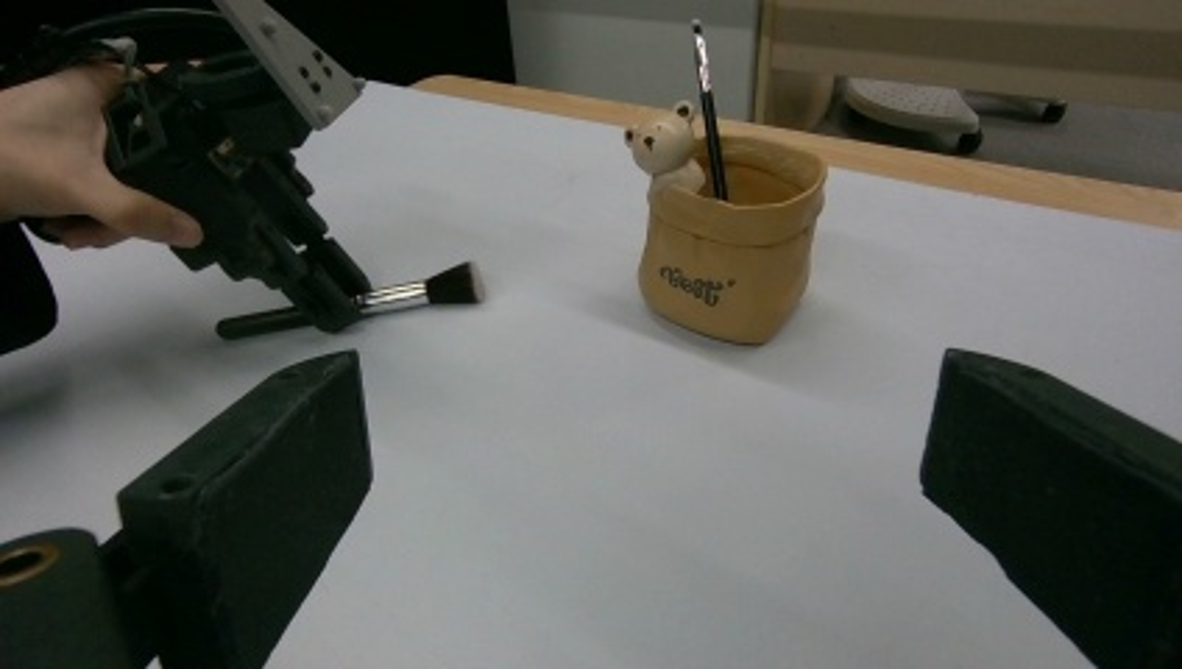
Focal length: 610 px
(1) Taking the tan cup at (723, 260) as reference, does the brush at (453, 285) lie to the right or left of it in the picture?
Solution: left
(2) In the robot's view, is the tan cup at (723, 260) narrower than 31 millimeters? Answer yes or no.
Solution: No.
